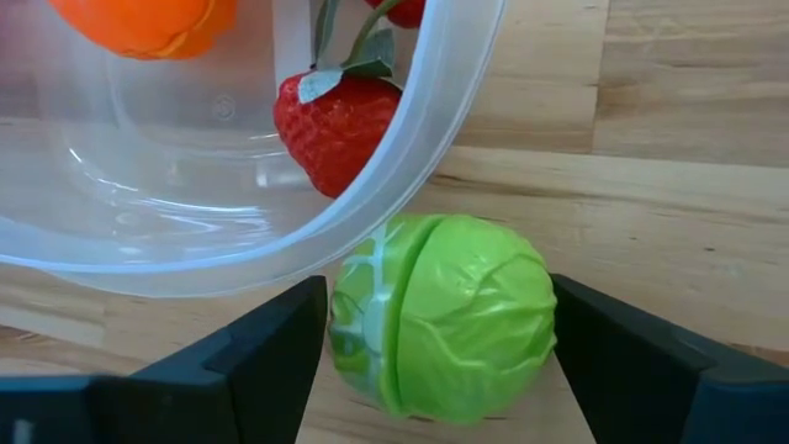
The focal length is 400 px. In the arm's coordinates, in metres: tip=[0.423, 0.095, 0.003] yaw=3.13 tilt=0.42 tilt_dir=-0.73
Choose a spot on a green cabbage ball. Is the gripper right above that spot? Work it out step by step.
Green cabbage ball: pixel (445, 313)
Spot straight below the gripper: (441, 293)
Offset right in the picture ≈ 0.007 m
Offset up in the picture ≈ 0.003 m
Picture right, in the arm's axes = (cos(yaw), sin(yaw)) = (cos(3.13), sin(3.13)) = (-1.000, 0.012)
Picture up, in the arm's axes = (-sin(yaw), cos(yaw)) = (-0.012, -1.000)
Move = offset right × picture right + offset up × picture up = 0.007 × (-1.000, 0.012) + 0.003 × (-0.012, -1.000) = (-0.007, -0.003) m
Target = tip + move = (0.423, 0.095) + (-0.007, -0.003) = (0.416, 0.092) m
Length of the move = √((-0.007)² + (-0.003)²) = 0.008 m
Lined up (within 0.02 m)? 0.008 < 0.02, so yes
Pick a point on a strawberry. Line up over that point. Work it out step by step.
Strawberry: pixel (333, 130)
Spot straight below the gripper: (441, 293)
Offset right in the picture ≈ -0.026 m
Offset up in the picture ≈ 0.043 m
Picture right, in the arm's axes = (cos(yaw), sin(yaw)) = (cos(3.13), sin(3.13)) = (-1.000, 0.012)
Picture up, in the arm's axes = (-sin(yaw), cos(yaw)) = (-0.012, -1.000)
Move = offset right × picture right + offset up × picture up = -0.026 × (-1.000, 0.012) + 0.043 × (-0.012, -1.000) = (0.025, -0.043) m
Target = tip + move = (0.423, 0.095) + (0.025, -0.043) = (0.448, 0.052) m
Length of the move = √(0.025² + (-0.043)²) = 0.050 m
Lined up before the move (within 0.02 m)? 0.050 ≥ 0.02, so no
